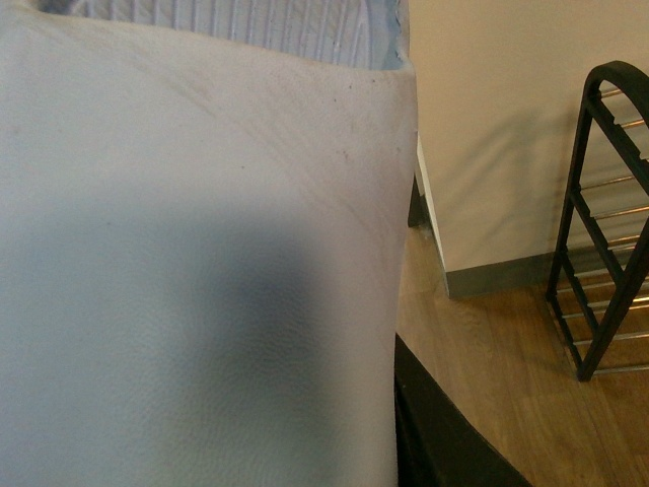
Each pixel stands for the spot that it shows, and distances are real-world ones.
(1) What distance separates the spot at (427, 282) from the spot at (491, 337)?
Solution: about 16.7 centimeters
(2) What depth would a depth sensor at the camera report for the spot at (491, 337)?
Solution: about 72.9 centimeters
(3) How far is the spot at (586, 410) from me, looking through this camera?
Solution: about 62.1 centimeters
